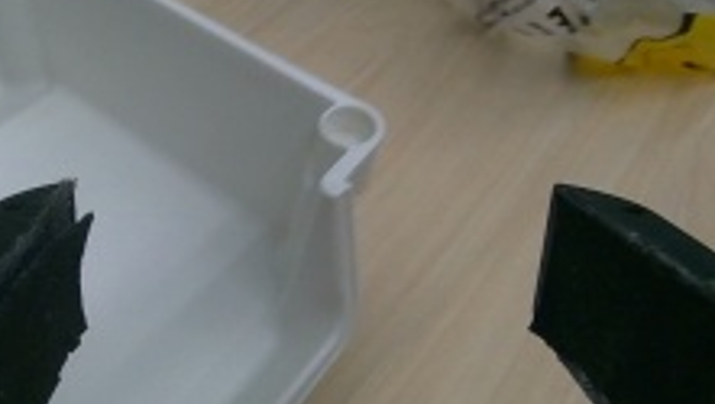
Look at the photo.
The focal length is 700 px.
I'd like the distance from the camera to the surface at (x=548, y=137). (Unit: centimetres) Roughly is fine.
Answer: 33 cm
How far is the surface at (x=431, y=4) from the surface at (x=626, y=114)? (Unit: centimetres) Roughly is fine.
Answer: 11 cm
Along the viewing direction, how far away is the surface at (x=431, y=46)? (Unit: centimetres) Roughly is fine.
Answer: 36 cm
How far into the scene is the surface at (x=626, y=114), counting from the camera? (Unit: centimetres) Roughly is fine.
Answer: 35 cm
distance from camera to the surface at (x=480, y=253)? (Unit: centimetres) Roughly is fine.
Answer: 29 cm
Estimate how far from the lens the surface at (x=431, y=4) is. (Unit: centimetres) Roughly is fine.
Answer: 38 cm
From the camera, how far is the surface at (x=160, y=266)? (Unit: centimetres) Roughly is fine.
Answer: 26 cm
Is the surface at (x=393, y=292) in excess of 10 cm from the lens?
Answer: yes
